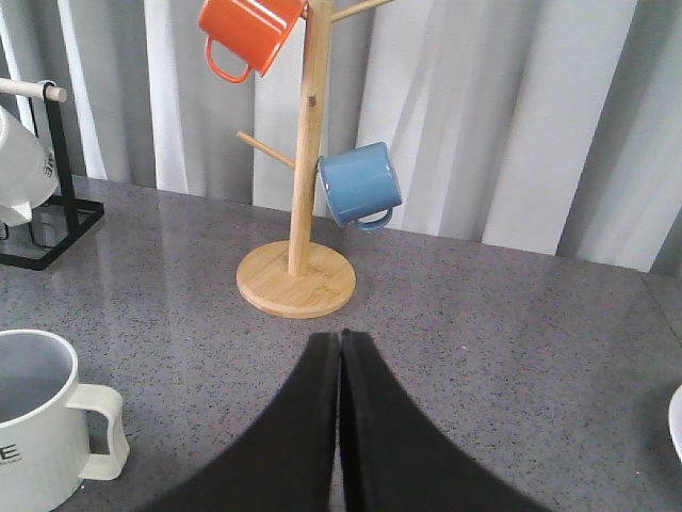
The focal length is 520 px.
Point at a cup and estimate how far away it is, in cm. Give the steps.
Pixel: (358, 178)
Edges: (327, 198), (396, 180)
Span in the image = √((396 − 327)² + (198 − 180)²) = 71 px
Real span ≈ 6.7 cm
Depth = focal length × real span / span in the image = 520 × 6.7 / 71 = 49.1 cm
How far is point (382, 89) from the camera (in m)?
0.609
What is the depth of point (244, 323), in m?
0.522
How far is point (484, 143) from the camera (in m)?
0.646
